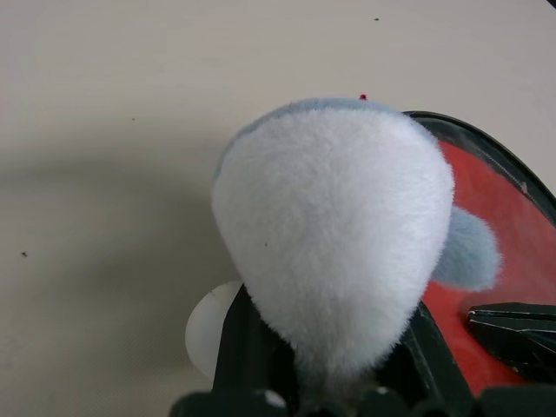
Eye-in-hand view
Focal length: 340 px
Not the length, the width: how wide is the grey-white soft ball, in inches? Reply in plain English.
Edge to edge, the grey-white soft ball spans 1.8 inches.
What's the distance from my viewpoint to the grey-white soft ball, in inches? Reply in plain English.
The depth of the grey-white soft ball is 2.2 inches.
